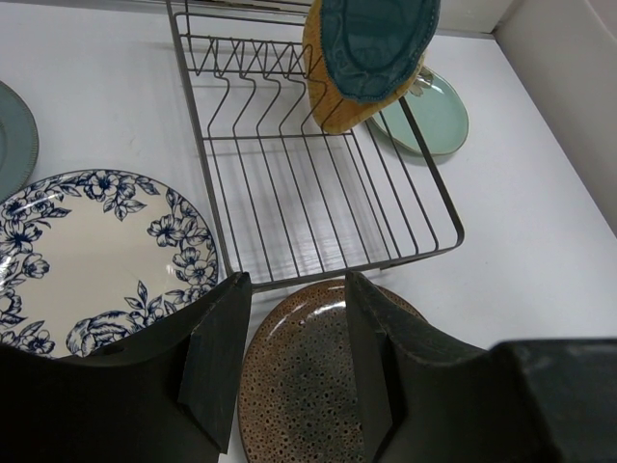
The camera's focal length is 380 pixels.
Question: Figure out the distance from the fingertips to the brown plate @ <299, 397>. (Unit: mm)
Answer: approx. 262 mm

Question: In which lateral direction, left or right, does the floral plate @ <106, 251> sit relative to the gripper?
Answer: left

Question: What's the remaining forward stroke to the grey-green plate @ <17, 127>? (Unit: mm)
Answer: approx. 248 mm

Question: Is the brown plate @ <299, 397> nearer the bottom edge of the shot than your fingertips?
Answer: yes

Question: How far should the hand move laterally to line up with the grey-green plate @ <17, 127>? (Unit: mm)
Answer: 295 mm to the left

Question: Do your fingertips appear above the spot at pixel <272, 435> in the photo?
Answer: yes

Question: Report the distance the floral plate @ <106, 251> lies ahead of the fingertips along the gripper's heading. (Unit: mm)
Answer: approx. 141 mm

